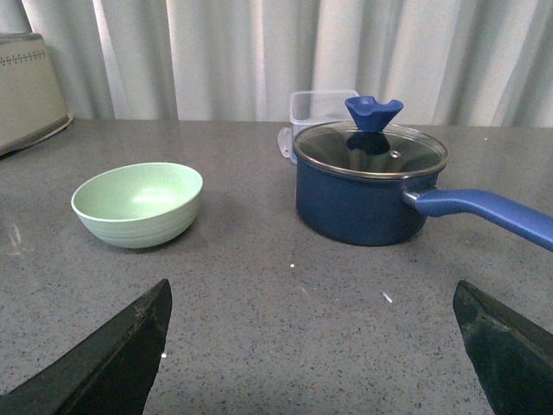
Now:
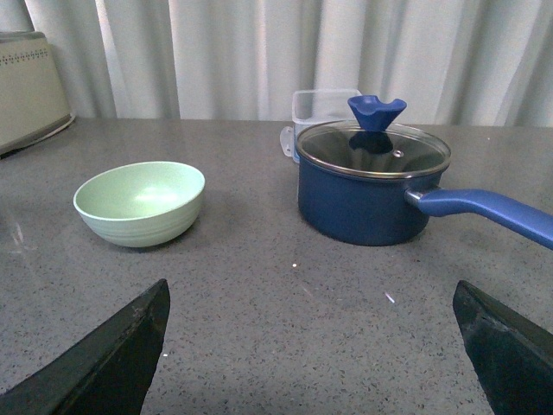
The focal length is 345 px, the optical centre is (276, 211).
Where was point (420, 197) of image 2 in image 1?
[417, 197]
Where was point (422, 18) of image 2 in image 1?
[419, 19]
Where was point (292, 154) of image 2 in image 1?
[290, 155]
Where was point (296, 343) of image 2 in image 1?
[294, 343]
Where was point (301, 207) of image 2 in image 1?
[299, 207]
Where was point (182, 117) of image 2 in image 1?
[180, 118]
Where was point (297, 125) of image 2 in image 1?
[295, 126]
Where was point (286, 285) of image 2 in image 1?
[284, 286]
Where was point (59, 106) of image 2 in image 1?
[57, 107]
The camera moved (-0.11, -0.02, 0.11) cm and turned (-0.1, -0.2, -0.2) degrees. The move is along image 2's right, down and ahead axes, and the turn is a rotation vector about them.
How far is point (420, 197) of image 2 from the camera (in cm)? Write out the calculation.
Match in image 1: (417, 197)
Lens distortion: small
Without the rotation = (417, 197) rotated by (0.1, 0.2, 0.2) degrees = (418, 197)
Parallax in x = 418 − 420 = -2 px, too small to triangulate
Depth by eye ≈ 32.6 cm
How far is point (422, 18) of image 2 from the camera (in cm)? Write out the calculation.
Match in image 1: (419, 19)
Lens distortion: small
Without the rotation = (419, 19) rotated by (0.1, 0.2, 0.2) degrees = (421, 18)
Parallax in x = 421 − 422 = -1 px, too small to triangulate
Depth by eye ≈ 65.5 cm
